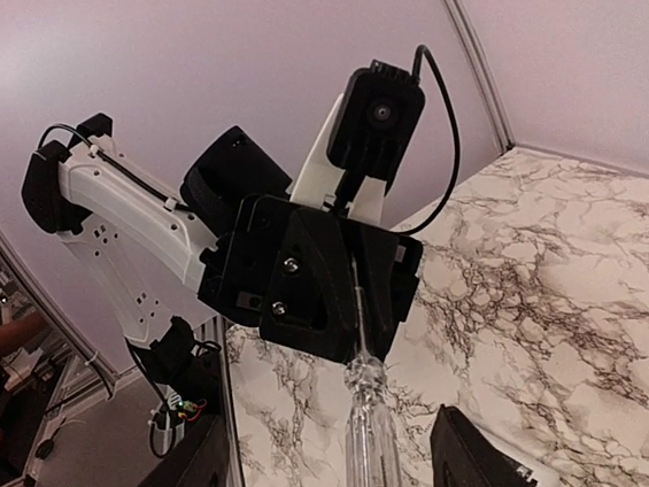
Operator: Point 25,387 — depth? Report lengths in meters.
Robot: ~1.033m
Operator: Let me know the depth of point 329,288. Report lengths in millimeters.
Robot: ~142mm
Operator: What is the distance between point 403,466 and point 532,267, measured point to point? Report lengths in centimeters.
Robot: ~29.9cm
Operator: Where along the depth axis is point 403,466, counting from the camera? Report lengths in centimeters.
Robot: ~33.9cm
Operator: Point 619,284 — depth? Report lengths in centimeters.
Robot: ~36.7cm
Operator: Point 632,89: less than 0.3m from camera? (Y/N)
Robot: N
